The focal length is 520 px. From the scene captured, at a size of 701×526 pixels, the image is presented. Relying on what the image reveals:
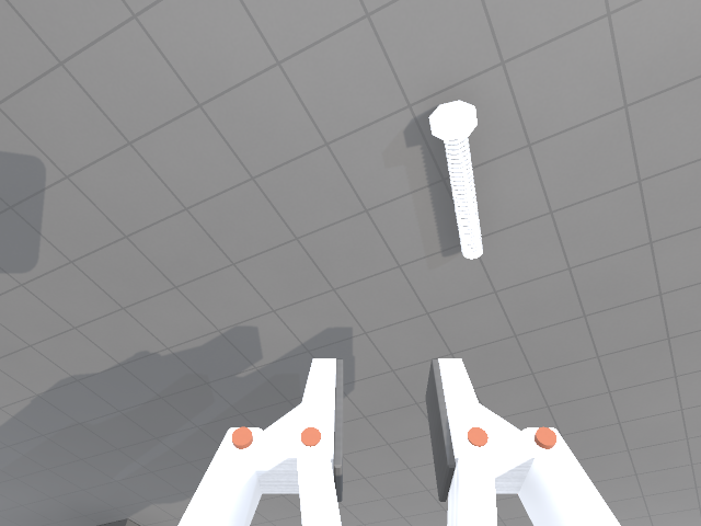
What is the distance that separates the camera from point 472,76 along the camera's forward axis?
12.0cm

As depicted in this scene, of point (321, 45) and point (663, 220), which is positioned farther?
point (663, 220)

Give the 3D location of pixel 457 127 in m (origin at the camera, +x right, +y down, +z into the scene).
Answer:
(0.024, -0.031, 0.118)

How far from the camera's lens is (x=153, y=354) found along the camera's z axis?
0.625 ft

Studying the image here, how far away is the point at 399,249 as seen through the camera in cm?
15.4

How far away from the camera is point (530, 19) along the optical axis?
0.111 m

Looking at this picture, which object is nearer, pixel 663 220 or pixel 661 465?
pixel 663 220

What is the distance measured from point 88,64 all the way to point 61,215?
1.94 inches

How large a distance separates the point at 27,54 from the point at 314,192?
0.245 ft

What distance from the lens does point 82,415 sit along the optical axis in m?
0.219

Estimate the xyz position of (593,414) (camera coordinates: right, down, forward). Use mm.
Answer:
(96, 60, 205)

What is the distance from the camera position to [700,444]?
216 millimetres

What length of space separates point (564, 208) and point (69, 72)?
0.429ft

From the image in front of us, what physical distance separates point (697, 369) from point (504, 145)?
0.122m

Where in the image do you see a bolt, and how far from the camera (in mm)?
[455, 136], 120 mm

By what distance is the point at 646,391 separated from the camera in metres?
0.194

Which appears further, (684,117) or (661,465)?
(661,465)

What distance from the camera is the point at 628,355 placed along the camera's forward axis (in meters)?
0.181
